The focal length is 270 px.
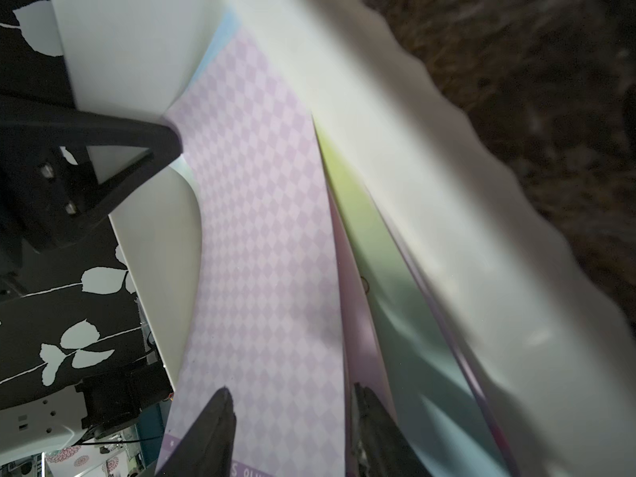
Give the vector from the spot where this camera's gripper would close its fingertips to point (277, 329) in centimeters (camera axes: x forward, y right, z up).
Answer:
(2.9, -1.0, 1.3)

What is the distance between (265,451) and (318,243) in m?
0.085

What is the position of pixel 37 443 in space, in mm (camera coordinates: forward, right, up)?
(292, -352, -240)

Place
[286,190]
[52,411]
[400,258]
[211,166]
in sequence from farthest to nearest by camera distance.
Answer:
[52,411], [211,166], [286,190], [400,258]

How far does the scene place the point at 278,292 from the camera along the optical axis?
0.407 ft

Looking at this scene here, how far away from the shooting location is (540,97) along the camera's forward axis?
75mm

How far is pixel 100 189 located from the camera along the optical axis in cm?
12.7

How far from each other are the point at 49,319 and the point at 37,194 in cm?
68.5

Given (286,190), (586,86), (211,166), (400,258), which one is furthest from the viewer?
(211,166)

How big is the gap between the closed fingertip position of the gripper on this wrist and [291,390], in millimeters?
21

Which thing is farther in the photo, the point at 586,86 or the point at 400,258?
the point at 400,258

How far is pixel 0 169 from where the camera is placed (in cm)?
9.1

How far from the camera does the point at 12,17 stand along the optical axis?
38.4 centimetres

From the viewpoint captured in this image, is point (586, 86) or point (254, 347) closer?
point (586, 86)

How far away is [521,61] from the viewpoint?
7.6 cm

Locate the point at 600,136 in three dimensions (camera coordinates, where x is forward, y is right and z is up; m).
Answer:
(0.069, 0.064, 0.022)

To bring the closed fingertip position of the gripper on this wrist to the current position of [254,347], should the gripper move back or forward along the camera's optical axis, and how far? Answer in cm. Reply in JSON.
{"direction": "forward", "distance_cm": 3.3}

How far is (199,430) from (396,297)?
0.074 meters

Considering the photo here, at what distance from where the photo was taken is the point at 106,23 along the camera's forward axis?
0.315 ft

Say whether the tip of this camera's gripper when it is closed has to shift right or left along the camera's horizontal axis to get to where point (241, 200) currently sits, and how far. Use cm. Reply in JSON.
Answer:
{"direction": "left", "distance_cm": 3.0}

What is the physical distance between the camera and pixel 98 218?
0.421 feet

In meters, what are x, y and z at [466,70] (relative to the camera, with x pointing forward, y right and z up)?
(0.084, 0.042, 0.045)

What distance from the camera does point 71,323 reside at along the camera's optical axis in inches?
22.64

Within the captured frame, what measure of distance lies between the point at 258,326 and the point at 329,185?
0.236 feet

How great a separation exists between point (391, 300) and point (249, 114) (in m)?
0.091

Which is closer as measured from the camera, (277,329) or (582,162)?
(582,162)

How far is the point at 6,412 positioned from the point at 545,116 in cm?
55.0
